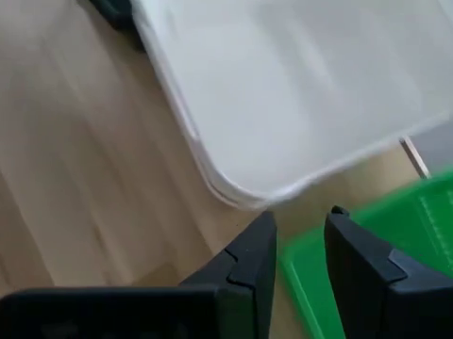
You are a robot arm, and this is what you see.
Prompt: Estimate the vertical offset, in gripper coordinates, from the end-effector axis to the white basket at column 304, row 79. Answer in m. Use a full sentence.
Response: The up/down move of the end effector in its own frame that lines it up with the white basket at column 304, row 79 is 0.036 m up.

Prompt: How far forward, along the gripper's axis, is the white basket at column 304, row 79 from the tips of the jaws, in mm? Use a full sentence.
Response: Measured along the approach axis, the fingertips are short of the white basket at column 304, row 79 by 186 mm.

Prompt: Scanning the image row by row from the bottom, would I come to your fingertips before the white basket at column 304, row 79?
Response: Yes.

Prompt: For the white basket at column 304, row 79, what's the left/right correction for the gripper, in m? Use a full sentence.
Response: The left/right gap between the gripper fingers and the white basket at column 304, row 79 measures 0.016 m right.

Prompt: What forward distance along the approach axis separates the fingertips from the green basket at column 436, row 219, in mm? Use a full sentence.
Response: The approach depth from the fingertips to the green basket at column 436, row 219 is about 121 mm.

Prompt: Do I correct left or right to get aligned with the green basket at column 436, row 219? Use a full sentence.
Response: Relative to the end effector, the green basket at column 436, row 219 falls on the right.

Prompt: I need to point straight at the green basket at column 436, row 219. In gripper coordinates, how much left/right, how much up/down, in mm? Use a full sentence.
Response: To line the gripper up with the green basket at column 436, row 219 in its own frame, it should move 120 mm right and 68 mm down.

